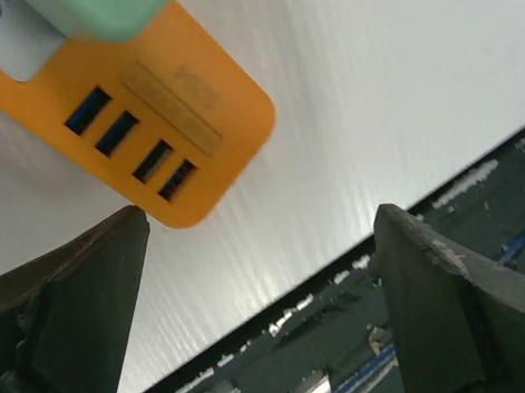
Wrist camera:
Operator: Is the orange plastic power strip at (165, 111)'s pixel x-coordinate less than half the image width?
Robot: Yes
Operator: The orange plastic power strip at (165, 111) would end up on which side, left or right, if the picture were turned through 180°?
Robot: Right
